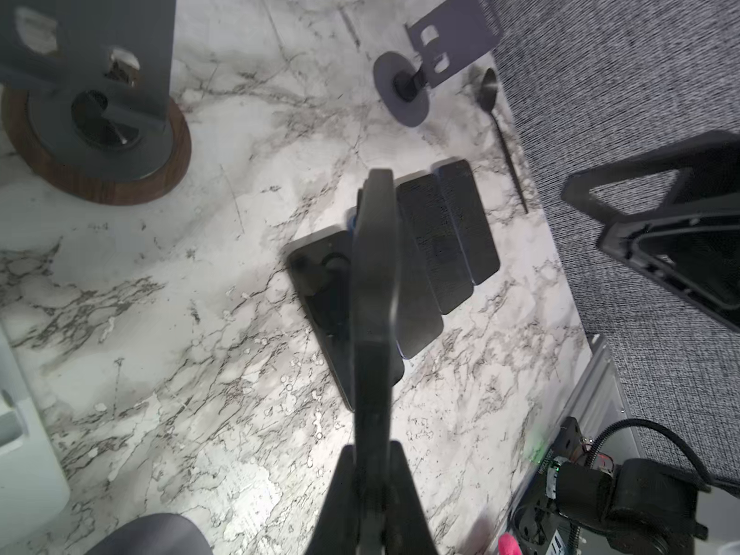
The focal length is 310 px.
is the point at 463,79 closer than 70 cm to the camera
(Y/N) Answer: Y
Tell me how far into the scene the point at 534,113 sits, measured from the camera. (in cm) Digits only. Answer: 56.5
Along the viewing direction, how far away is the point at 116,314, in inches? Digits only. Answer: 7.5
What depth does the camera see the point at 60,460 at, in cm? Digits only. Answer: 16.8
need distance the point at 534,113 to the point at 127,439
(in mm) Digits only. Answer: 688
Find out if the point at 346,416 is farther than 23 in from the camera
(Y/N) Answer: N
